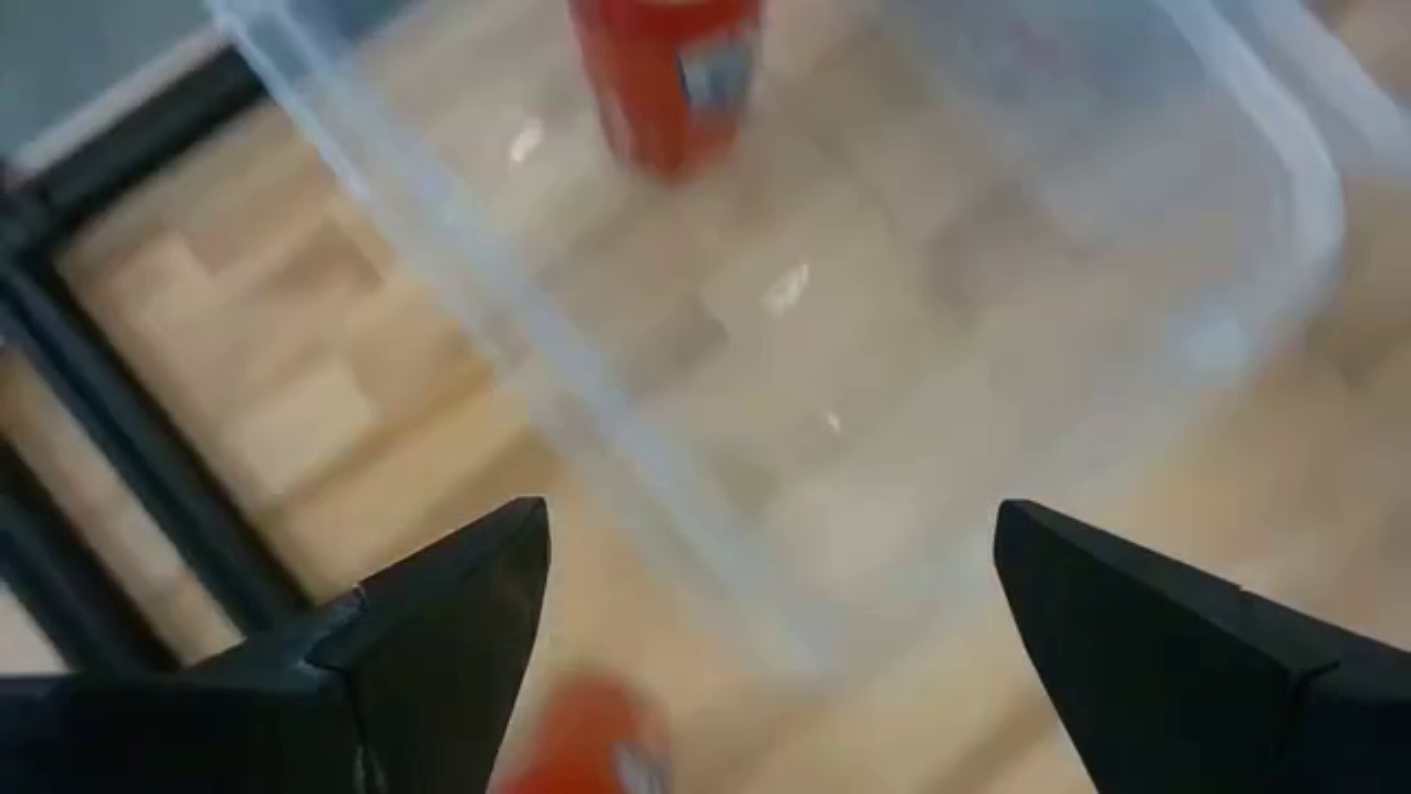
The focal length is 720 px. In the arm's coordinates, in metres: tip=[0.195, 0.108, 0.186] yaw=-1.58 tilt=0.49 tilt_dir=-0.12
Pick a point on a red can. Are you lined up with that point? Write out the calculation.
Red can: at (669, 47)
Going straight down, the gripper lands at: (709, 515)
Offset right in the picture ≈ -0.018 m
Offset up in the picture ≈ 0.147 m
Picture right, in the arm's axes = (cos(yaw), sin(yaw)) = (cos(-1.58), sin(-1.58)) = (-0.009, -1.000)
Picture up, in the arm's axes = (-sin(yaw), cos(yaw)) = (1.000, -0.009)
Move = offset right * picture right + offset up * picture up = -0.018 * (-0.009, -1.000) + 0.147 * (1.000, -0.009) = (0.147, 0.017) m
Goal = tip + move = (0.195, 0.108) + (0.147, 0.017) = (0.342, 0.125) m
Length of the move = sqrt(0.147^2 + 0.017^2) = 0.148 m
Lined up (within 0.02 m)? 0.148 >= 0.02, so no
